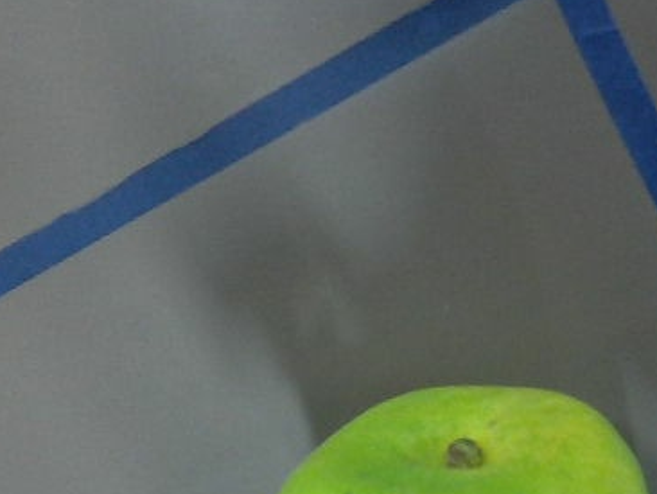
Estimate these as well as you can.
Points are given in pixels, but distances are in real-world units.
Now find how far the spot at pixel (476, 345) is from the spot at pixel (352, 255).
3.7 cm.
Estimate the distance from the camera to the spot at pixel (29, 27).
20.9 cm.
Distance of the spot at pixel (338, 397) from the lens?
20.7 cm.
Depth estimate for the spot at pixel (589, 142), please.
18.7 cm.
